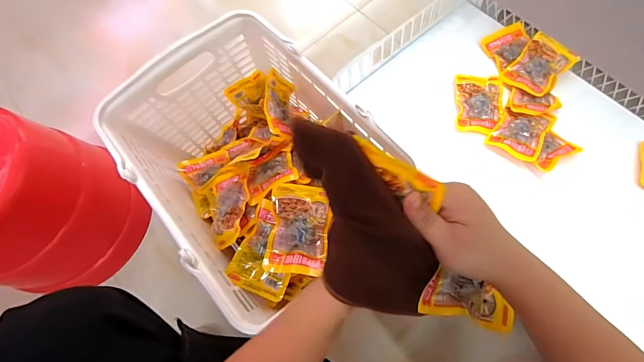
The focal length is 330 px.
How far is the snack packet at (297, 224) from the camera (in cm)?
45.2
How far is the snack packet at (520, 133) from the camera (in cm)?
56.5
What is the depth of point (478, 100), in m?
0.590
